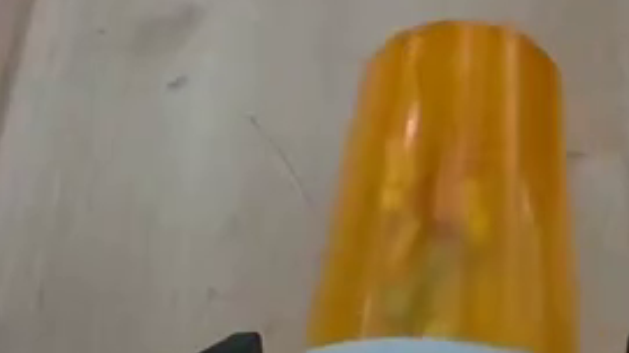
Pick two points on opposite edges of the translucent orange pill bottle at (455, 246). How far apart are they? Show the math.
True span ~ 3.8 cm
Opposite edges: (328, 246), (569, 246)
Span in pixels = 569 - 328 = 241 px
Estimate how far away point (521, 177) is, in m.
0.116
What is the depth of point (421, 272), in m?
0.104
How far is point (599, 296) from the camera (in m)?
0.143
